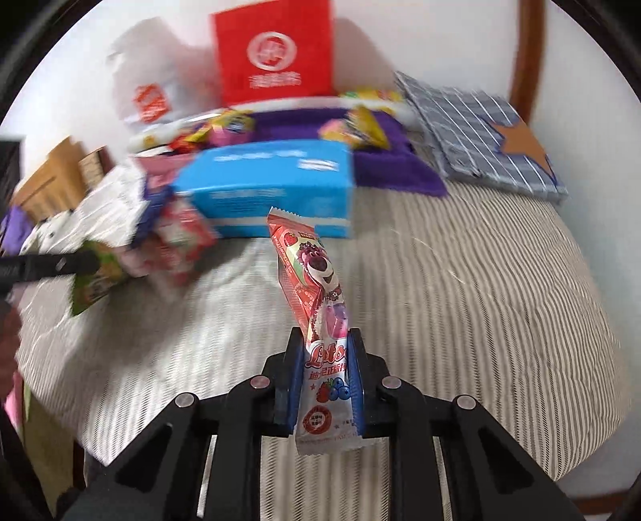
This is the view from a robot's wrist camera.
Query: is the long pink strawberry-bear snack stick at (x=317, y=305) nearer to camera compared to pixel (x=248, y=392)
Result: no
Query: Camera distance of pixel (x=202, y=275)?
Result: approximately 0.185 m
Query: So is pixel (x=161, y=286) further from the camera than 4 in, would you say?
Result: yes
